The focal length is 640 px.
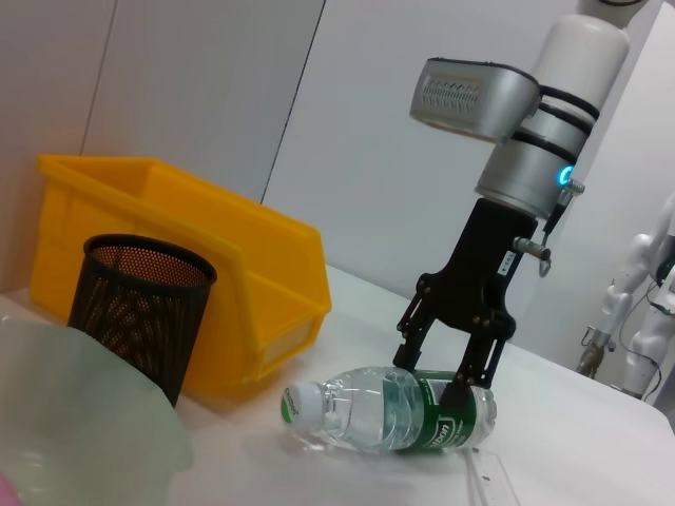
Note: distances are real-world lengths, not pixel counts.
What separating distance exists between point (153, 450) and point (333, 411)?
0.489ft

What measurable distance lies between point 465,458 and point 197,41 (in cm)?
45.5

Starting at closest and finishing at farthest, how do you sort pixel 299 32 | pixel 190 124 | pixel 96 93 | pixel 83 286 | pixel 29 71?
pixel 83 286
pixel 29 71
pixel 96 93
pixel 190 124
pixel 299 32

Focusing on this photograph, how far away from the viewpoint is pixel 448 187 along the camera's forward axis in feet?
2.788

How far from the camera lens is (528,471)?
527 millimetres

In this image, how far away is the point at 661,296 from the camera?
169.5cm

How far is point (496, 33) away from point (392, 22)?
0.431ft

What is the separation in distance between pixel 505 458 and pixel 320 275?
21.6 cm

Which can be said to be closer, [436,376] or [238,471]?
[238,471]

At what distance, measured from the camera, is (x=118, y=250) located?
16.96 inches

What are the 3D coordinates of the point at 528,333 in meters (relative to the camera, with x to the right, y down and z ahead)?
(0.744, 0.296, 2.425)

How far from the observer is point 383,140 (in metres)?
0.865

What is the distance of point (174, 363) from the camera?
16.10 inches

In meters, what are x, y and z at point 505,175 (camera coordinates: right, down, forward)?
(0.114, -0.052, 0.420)

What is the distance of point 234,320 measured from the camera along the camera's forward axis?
1.446 ft

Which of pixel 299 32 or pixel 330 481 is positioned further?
pixel 299 32

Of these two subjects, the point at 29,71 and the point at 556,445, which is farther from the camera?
the point at 556,445

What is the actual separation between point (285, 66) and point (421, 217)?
0.266 meters

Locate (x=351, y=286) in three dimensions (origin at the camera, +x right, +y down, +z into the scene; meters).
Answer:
(0.028, 0.042, 0.855)

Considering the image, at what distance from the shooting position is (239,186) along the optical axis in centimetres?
84.3

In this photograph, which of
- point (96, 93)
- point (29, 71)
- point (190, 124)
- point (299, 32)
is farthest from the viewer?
point (299, 32)

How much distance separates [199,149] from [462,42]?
1.185 feet

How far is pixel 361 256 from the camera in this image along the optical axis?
899mm
